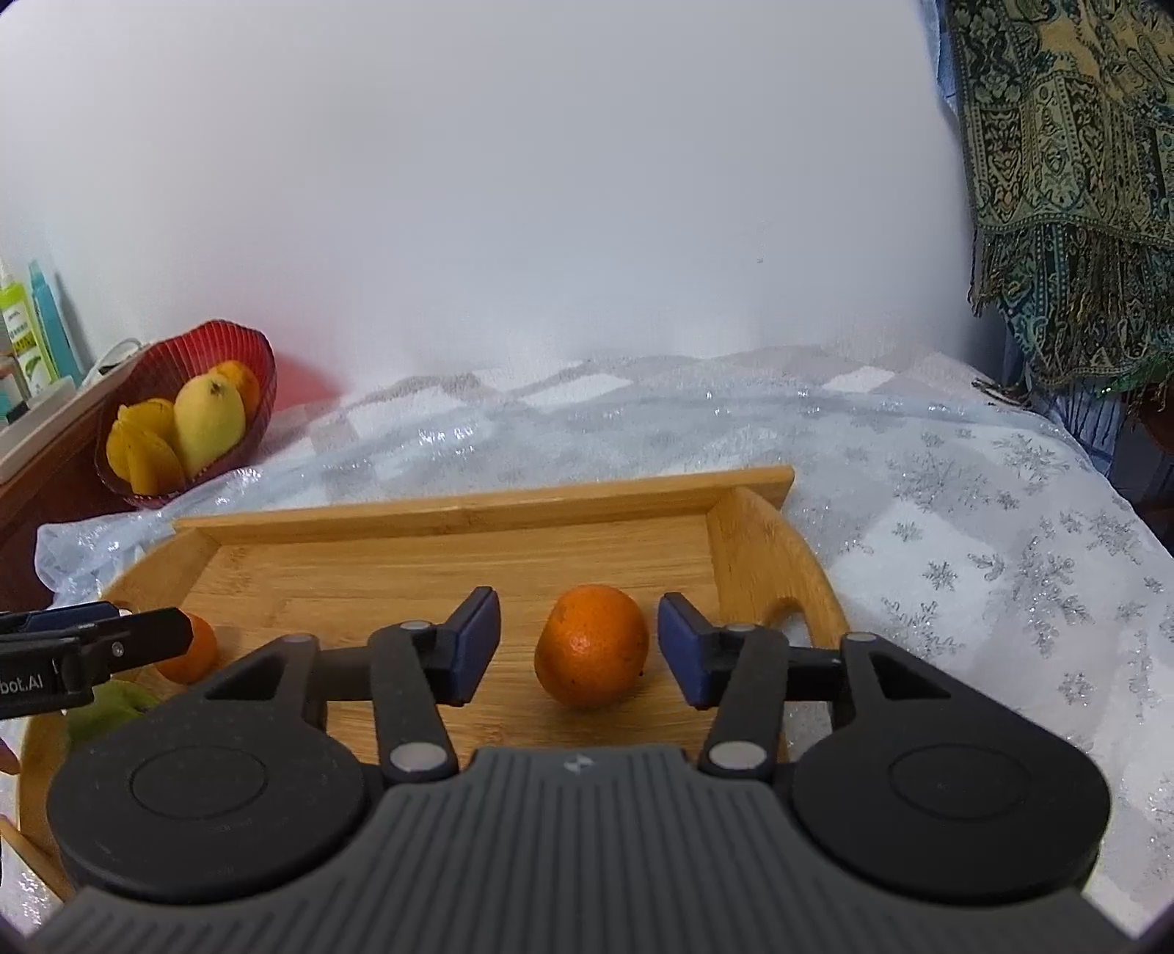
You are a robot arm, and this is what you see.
(1) Is the pixel column number of the wooden tray @ (336,574) lower than that of the image's centre column?
Solution: yes
(2) Should a centred tool travel away from or towards the left side of the frame to grab the wooden tray @ (336,574)?
Solution: towards
